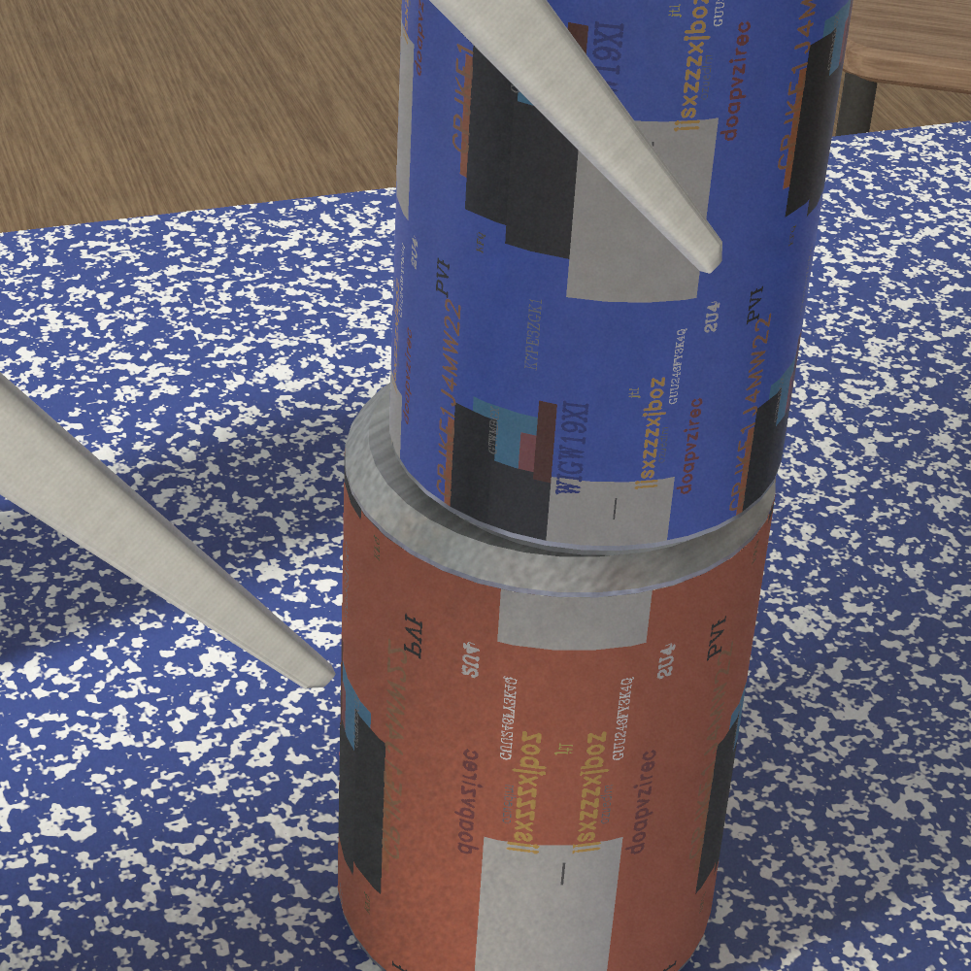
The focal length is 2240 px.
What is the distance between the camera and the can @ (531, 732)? 37.1 centimetres
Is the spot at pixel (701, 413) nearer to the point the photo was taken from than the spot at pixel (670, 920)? Yes
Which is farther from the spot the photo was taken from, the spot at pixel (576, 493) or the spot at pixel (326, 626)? The spot at pixel (326, 626)
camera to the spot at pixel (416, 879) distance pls 40.1 centimetres
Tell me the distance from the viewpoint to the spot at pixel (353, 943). 43.3 centimetres
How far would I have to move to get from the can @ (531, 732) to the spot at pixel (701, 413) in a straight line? 6.6 centimetres
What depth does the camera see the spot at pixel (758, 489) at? 36.0 centimetres
